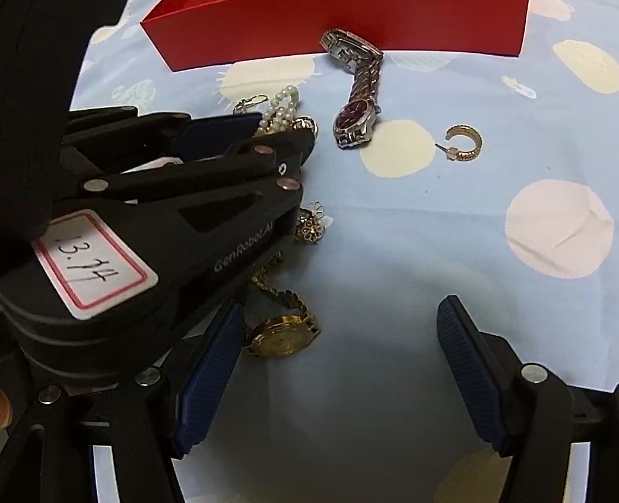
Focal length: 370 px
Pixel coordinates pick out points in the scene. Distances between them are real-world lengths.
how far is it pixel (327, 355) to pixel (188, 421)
2.6 inches

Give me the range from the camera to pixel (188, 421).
2.9 inches

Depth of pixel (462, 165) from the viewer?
5.6 inches

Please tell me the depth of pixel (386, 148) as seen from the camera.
6.2 inches

